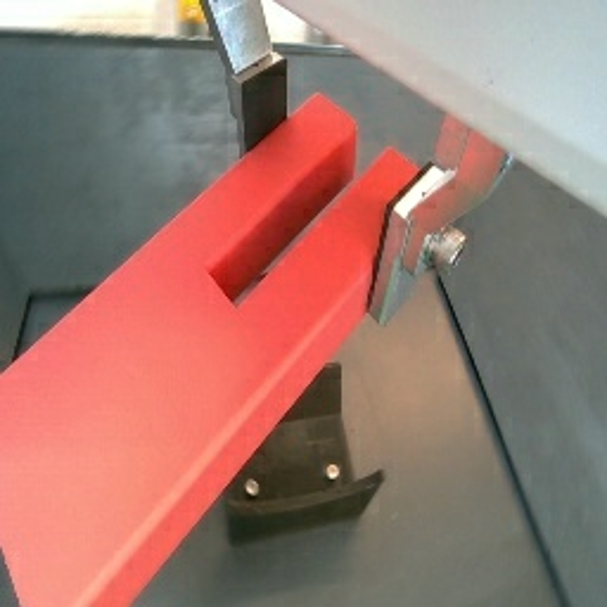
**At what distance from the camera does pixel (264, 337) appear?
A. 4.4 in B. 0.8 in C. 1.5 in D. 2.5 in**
A. 4.4 in

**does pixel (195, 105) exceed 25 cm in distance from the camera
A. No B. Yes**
B. Yes

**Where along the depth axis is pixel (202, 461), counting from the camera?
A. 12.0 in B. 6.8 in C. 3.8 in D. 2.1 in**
C. 3.8 in

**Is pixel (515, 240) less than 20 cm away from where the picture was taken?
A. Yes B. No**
B. No

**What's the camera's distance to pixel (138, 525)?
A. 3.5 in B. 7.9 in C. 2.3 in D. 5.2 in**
A. 3.5 in

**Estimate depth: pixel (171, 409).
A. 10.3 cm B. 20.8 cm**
A. 10.3 cm

